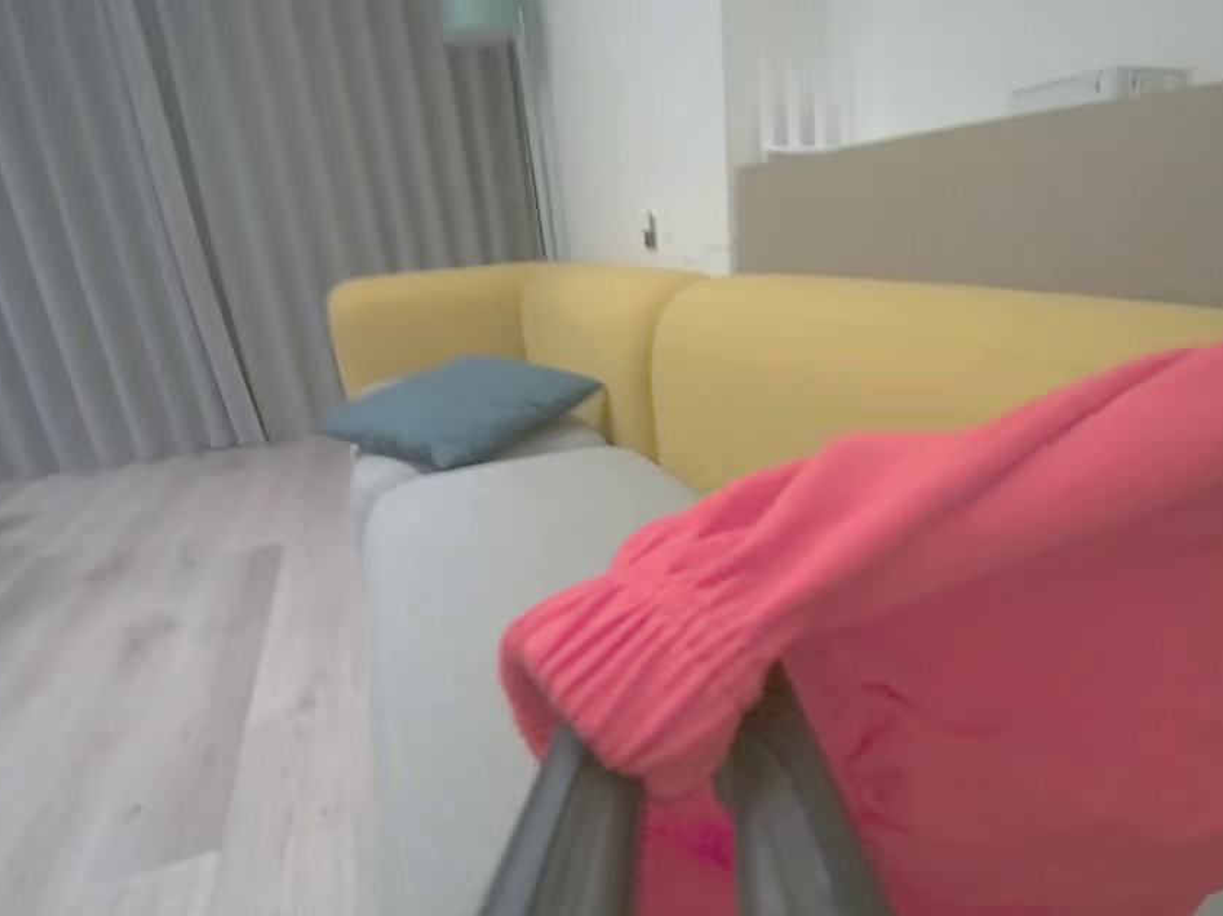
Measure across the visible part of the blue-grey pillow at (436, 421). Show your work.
True size ≈ 50.8 cm
Edge pixels: (360, 448), (576, 374)
Size in pixels = sqrt((576 - 360)^2 + (448 - 374)^2) = 228 px
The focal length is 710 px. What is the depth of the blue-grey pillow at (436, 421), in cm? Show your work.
Depth = focal length * true size / size in pixels = 710 * 50.8 / 228 = 158.2 cm
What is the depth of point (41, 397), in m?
2.831
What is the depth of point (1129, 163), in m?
0.818
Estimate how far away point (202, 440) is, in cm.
311.5
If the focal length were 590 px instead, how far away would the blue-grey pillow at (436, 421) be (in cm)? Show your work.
Depth = focal length * true size / size in pixels = 590 * 50.8 / 228 = 131.5 cm
